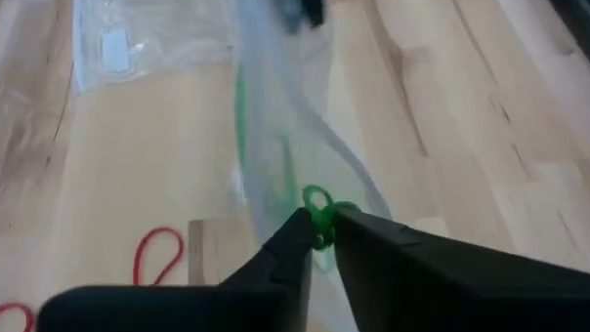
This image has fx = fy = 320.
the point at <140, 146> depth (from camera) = 23.5 centimeters
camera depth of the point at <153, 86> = 25.8 centimeters
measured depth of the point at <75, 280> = 19.5 centimeters
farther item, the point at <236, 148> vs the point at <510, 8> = The point at <510, 8>
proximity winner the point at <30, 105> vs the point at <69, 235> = The point at <69, 235>
